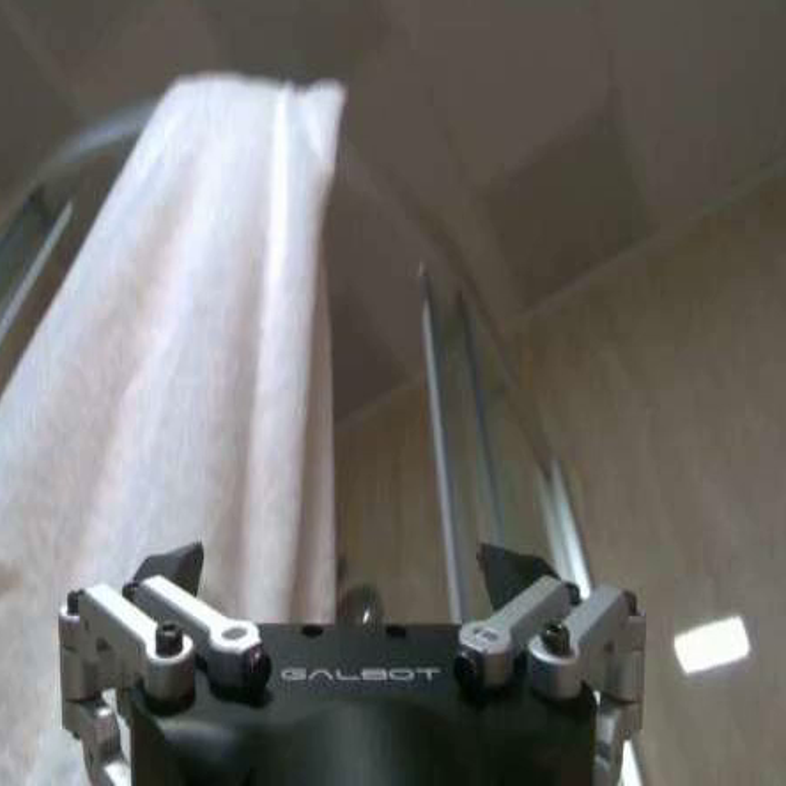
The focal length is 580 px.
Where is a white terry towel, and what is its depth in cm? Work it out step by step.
Pixel: (161, 422)
Endpoints: (2, 398), (333, 578)
Size in the image = sqrt((333 - 2)^2 + (578 - 398)^2) = 377 px
Real size: about 22.6 cm
Depth = focal length * real size / size in the image = 580 * 22.6 / 377 = 34.8 cm
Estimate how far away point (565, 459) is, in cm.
110.3
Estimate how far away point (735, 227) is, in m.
1.129
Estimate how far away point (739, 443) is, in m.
0.931
